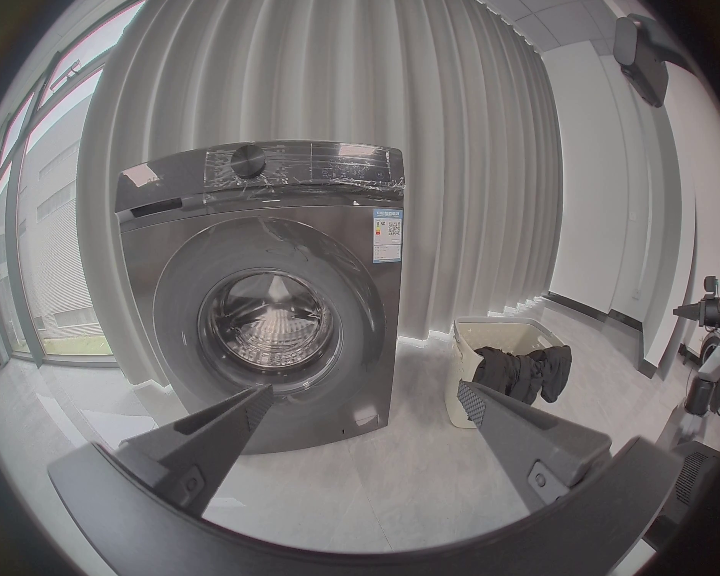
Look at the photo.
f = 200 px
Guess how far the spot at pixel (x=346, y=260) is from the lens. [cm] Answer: 36.1 cm.
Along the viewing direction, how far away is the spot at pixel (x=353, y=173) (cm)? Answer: 33.5 cm.
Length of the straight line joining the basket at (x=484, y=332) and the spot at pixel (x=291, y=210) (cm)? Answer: 78.8 cm.
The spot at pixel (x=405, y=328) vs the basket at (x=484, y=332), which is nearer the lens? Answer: The basket at (x=484, y=332).
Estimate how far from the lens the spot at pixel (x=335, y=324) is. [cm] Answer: 42.2 cm.
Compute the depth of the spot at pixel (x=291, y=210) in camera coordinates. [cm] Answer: 32.6 cm.
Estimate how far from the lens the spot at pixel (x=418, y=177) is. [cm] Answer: 87.1 cm.
